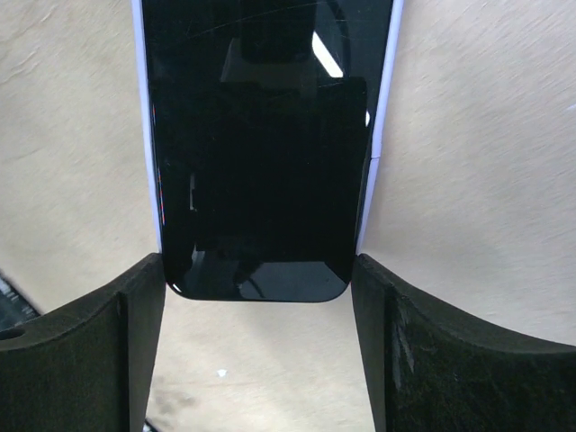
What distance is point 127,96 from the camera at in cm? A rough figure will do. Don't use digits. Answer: sixteen centimetres
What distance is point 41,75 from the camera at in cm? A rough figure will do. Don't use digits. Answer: sixteen centimetres
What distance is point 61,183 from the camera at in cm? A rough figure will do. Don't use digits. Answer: nineteen centimetres
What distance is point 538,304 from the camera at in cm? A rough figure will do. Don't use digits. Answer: fifteen centimetres
